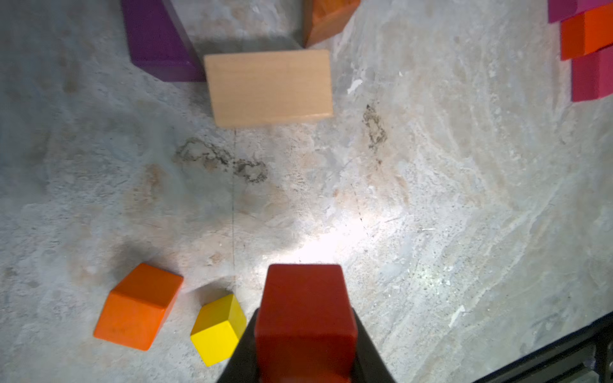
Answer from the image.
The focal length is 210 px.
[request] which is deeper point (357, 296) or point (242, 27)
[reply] Point (357, 296)
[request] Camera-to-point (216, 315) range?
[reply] 0.138 m
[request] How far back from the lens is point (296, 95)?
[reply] 0.110 m
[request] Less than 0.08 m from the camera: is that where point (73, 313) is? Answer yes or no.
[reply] No
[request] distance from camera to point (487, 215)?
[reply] 0.172 m
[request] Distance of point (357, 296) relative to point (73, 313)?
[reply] 0.196 m
